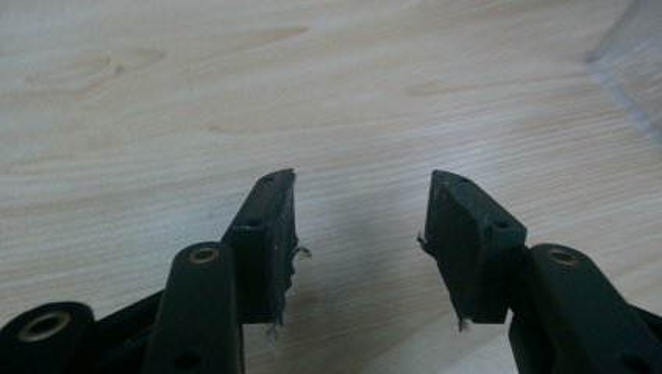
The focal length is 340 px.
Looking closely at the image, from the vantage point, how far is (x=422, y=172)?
13.9 cm

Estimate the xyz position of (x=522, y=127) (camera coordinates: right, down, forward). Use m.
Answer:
(0.086, -0.027, 0.151)

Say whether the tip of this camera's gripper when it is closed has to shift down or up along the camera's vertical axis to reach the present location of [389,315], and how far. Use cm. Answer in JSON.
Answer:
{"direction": "down", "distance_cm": 3.6}

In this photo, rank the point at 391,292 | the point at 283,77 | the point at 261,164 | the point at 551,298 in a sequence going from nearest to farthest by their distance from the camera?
the point at 551,298
the point at 391,292
the point at 261,164
the point at 283,77

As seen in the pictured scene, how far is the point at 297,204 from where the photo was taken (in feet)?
0.430

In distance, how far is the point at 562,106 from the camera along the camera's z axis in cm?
15.7

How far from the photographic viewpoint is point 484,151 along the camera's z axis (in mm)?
145

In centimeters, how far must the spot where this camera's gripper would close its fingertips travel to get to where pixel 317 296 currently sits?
3.4

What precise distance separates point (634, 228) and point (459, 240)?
10.0cm

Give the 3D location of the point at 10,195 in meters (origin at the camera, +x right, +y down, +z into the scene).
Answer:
(-0.123, 0.003, 0.129)

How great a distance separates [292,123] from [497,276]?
10.3cm

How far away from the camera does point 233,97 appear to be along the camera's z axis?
0.153 m

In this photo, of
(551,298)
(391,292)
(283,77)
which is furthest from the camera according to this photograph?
(283,77)

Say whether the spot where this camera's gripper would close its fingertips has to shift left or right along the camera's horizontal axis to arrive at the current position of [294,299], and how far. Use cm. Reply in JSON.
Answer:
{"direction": "left", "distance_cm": 2.2}

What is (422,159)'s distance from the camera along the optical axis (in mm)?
142

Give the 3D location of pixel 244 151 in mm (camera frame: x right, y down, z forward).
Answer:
(-36, -15, 141)

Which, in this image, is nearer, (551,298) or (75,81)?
(551,298)

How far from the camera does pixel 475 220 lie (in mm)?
75

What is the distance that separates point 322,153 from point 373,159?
0.85 inches

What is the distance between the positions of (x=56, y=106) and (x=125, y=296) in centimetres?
9.5

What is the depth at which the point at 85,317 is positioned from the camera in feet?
0.185

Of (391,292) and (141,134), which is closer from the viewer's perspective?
(391,292)

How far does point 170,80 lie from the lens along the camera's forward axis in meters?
0.156

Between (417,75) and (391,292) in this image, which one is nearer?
(391,292)

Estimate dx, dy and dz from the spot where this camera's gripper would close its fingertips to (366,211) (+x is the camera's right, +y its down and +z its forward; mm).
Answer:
(4, 2, 17)

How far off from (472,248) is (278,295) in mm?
46

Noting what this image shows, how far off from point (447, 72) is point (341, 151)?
0.070 m
